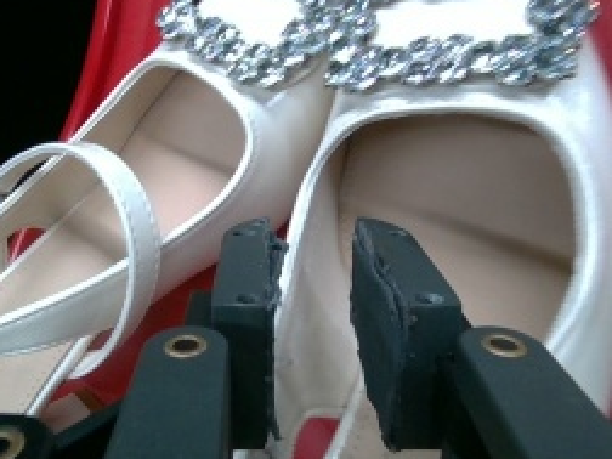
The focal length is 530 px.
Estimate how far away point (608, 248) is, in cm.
10.9
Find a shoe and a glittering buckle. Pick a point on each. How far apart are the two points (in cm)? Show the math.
Shoe: pixel (474, 156), depth ≈ 13.7 cm
Glittering buckle: pixel (528, 59), depth ≈ 11.3 cm
Difference in the image plane ≈ 1.7 cm
Depth difference = 13.7 - 11.3 = 2.4 cm
Distance = √(difference in the image plane² + depth difference²) = √(1.7² + 2.4²) = 2.9 cm
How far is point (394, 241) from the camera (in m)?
0.097
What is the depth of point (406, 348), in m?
0.077
